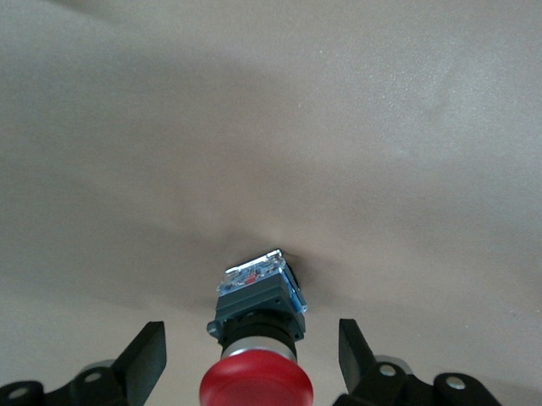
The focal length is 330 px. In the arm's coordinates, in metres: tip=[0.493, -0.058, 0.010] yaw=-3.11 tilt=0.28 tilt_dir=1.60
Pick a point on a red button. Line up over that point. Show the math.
Red button: pixel (257, 386)
Spot straight below the gripper: (255, 301)
Error right in the picture ≈ 0.005 m
Error up in the picture ≈ 0.025 m (measured in the arm's xy plane; from this camera angle, the point appears below the landing spot)
Picture right, in the arm's axes = (cos(yaw), sin(yaw)) = (cos(-3.11), sin(-3.11)) = (-1.000, -0.032)
Picture up, in the arm's axes = (-sin(yaw), cos(yaw)) = (0.032, -1.000)
Move = error right * picture right + error up * picture up = 0.005 * (-1.000, -0.032) + 0.025 * (0.032, -1.000) = (-0.004, -0.025) m
New position = tip + move = (0.493, -0.058) + (-0.004, -0.025) = (0.489, -0.083) m
Length of the move = sqrt((-0.004)^2 + (-0.025)^2) = 0.025 m
Lined up before moving (within 0.02 m)? 0.025 >= 0.02, so no
